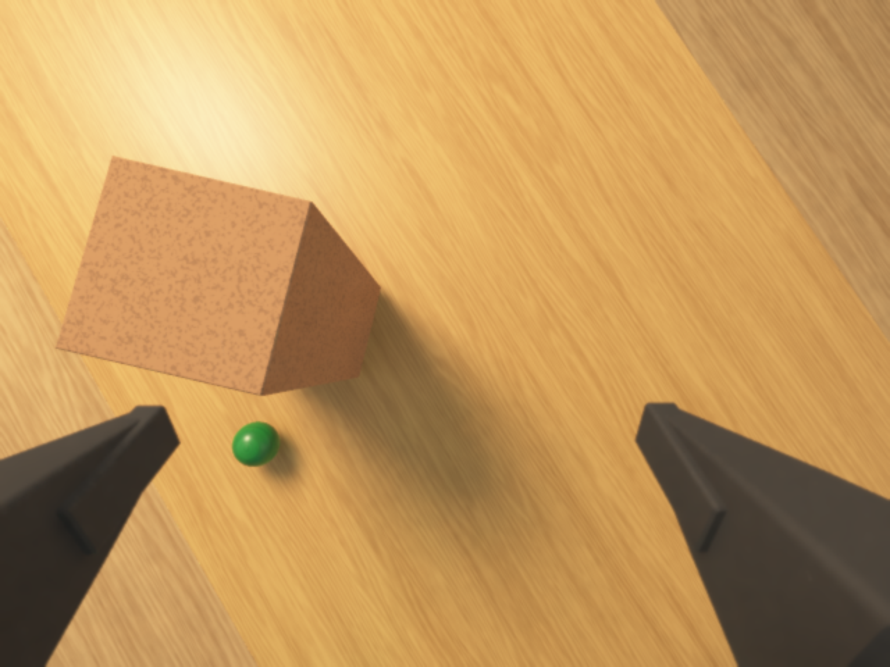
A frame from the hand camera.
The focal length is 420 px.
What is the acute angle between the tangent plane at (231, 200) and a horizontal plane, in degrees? 0 degrees
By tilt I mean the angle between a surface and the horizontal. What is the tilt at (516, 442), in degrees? 0 degrees
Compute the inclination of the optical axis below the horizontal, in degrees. 86 degrees
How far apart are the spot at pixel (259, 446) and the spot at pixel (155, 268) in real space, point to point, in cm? 23 centimetres
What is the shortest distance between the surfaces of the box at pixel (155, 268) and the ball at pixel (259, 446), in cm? 6 centimetres
